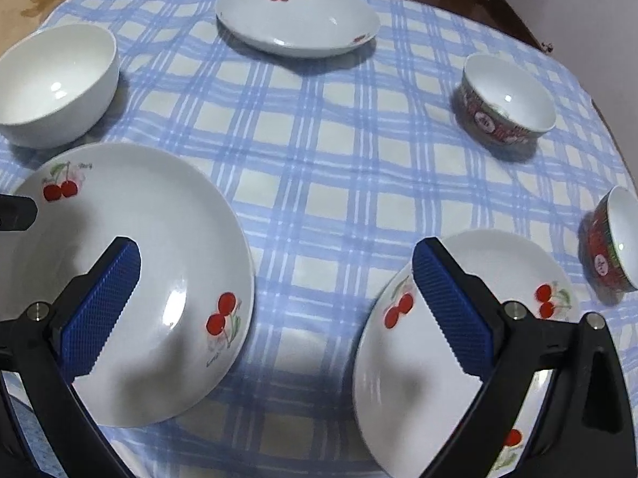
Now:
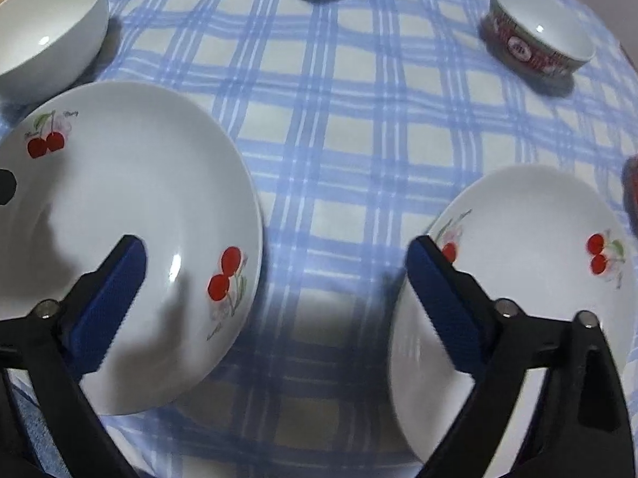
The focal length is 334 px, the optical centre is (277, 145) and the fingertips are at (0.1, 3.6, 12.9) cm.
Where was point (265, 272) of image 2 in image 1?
[254, 314]
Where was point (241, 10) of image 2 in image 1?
[238, 79]
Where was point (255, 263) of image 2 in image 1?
[248, 306]
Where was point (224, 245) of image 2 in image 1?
[221, 290]
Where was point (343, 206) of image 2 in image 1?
[320, 262]
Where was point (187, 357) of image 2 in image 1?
[187, 380]
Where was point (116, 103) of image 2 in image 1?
[126, 161]
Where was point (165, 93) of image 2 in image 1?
[169, 157]
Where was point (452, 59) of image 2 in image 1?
[422, 133]
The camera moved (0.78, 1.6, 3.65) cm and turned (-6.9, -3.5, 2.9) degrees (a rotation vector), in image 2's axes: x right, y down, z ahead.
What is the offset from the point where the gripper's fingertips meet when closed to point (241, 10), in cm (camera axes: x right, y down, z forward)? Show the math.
Match in image 1: (238, 79)
Lens distortion: too large to triangulate
Depth by eye ≈ 25.7 cm
Right of the camera ≈ -3.0 cm
Down from the camera ≈ -11.1 cm
Offset = (right, down, depth) − fingertips = (-3.0, -11.1, 25.7) − (0.1, 3.6, 12.9) = (-3.1, -14.7, 12.8) cm
If I closed now, would that point be between the fingertips? no
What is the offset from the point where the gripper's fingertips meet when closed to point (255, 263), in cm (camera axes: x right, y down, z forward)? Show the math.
Match in image 1: (248, 306)
Lens distortion: too large to triangulate
Depth by eye ≈ 13.8 cm
Right of the camera ≈ -0.9 cm
Down from the camera ≈ 5.1 cm
Offset = (right, down, depth) − fingertips = (-0.9, 5.1, 13.8) − (0.1, 3.6, 12.9) = (-1.0, 1.5, 0.9) cm
If I closed now, would that point be between the fingertips? maybe
